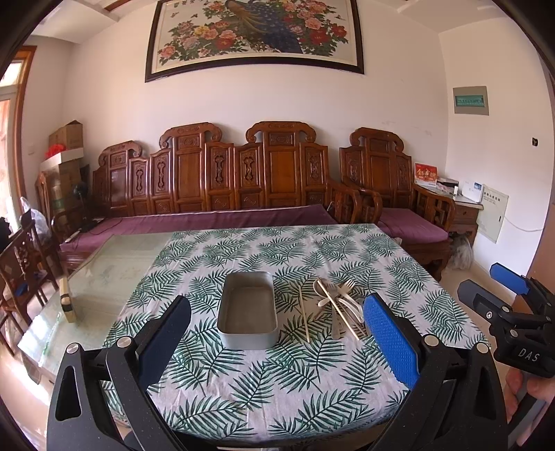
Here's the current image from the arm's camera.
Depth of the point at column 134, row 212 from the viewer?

148.7 cm

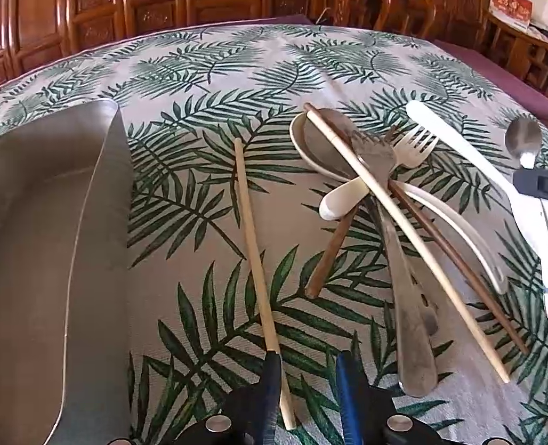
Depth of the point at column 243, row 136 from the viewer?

24.6 cm

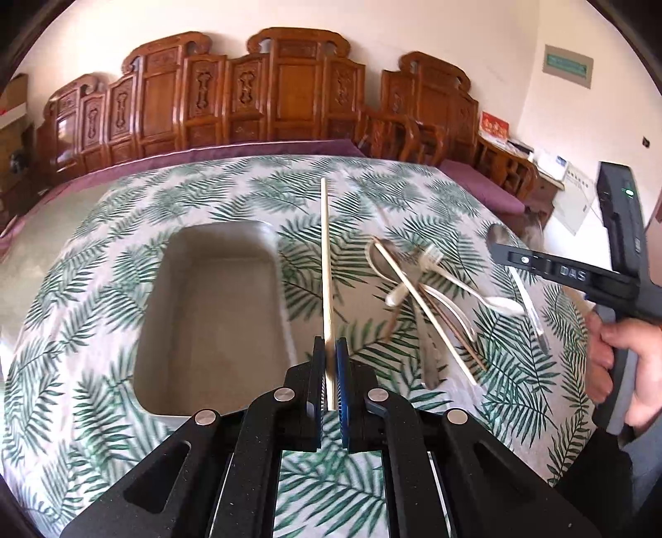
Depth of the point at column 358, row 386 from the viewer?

8.7 cm

